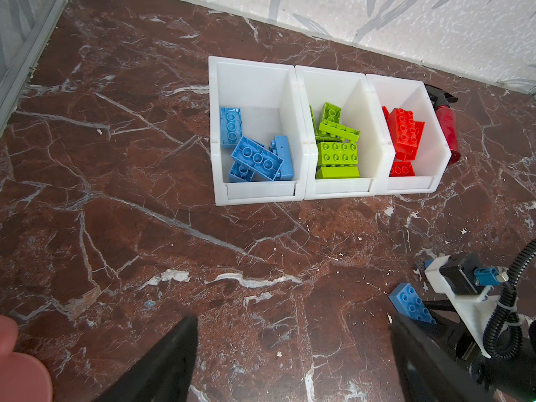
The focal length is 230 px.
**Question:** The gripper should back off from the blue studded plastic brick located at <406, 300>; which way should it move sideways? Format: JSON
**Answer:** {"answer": "left"}

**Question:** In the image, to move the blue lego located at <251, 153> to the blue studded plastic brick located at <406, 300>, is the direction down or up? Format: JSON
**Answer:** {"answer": "down"}

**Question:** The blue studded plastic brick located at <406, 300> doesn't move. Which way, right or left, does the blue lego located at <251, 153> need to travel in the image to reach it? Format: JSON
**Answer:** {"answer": "right"}

